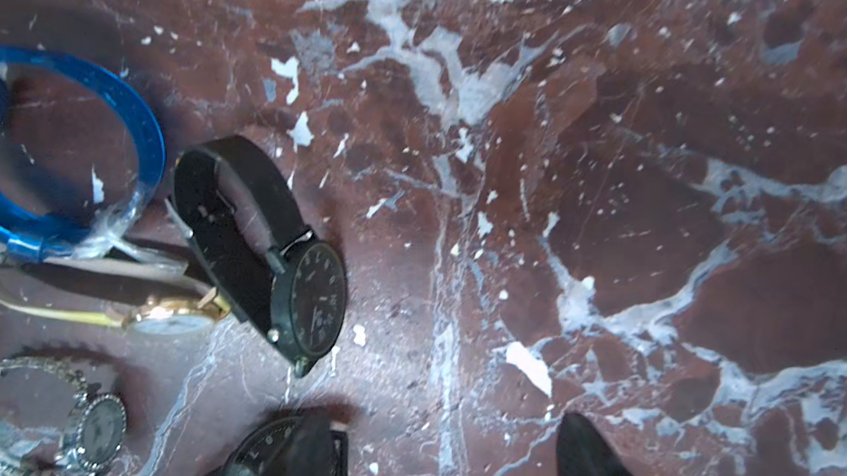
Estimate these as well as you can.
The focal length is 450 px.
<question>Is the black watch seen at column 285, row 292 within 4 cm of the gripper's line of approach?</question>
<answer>no</answer>
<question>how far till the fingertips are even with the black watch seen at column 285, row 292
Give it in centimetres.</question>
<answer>6.0 cm</answer>
